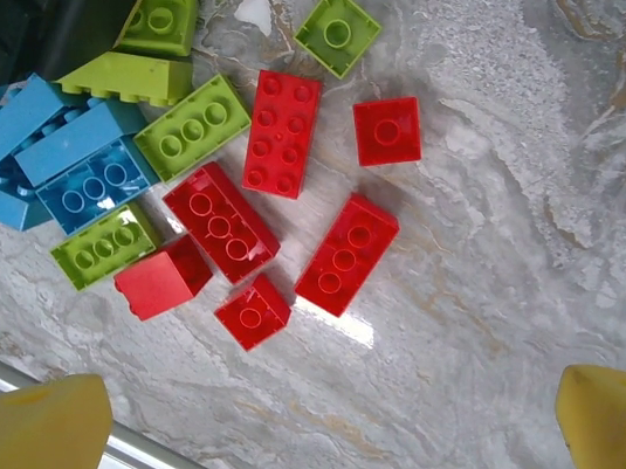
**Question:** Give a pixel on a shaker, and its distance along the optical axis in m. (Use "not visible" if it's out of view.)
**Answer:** not visible

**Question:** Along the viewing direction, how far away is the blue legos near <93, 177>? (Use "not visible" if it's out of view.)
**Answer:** 0.257 m.

